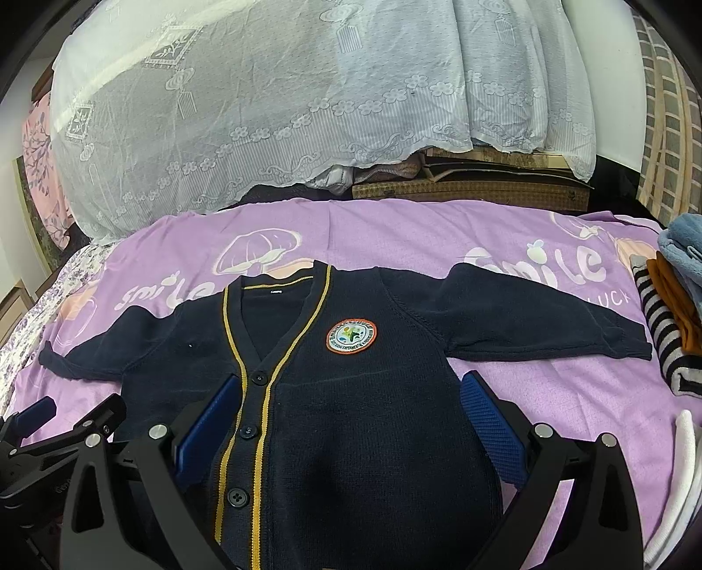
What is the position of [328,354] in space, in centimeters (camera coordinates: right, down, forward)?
(-2.2, 5.1, 23.8)

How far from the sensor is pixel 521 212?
386 millimetres

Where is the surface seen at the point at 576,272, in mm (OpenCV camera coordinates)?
(311, -35, 280)

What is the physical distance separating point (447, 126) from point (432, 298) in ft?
1.416

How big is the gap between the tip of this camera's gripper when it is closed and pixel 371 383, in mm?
84

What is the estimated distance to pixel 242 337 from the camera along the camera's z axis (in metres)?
0.279

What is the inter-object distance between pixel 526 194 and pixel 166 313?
82.2 centimetres

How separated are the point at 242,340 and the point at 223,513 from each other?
186 mm

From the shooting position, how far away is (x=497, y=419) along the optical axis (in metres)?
0.078

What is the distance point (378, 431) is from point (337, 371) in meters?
0.065

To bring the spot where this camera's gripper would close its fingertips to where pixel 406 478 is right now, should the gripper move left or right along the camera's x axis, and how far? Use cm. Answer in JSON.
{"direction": "right", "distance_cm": 3.4}

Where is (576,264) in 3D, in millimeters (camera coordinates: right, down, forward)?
(320, -48, 286)

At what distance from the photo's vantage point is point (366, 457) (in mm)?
158

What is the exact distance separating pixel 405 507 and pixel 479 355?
14.7cm

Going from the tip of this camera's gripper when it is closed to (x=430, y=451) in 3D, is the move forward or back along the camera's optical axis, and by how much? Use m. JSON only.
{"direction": "forward", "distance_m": 0.027}

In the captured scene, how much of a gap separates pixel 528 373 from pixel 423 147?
0.523m

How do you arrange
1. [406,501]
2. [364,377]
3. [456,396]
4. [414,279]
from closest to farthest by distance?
1. [406,501]
2. [456,396]
3. [364,377]
4. [414,279]

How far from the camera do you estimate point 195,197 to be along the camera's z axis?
0.641m

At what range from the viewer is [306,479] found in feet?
0.473

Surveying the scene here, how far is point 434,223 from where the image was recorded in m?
0.385

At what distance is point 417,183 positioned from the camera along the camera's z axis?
1.927 ft

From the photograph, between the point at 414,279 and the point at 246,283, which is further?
the point at 246,283

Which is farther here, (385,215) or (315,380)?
(385,215)

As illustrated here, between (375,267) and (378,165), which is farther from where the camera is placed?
(378,165)

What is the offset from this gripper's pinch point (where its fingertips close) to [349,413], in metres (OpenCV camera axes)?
(-0.004, 0.050, 0.059)

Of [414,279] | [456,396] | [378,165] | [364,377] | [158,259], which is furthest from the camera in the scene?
[378,165]

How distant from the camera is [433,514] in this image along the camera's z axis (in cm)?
11.9
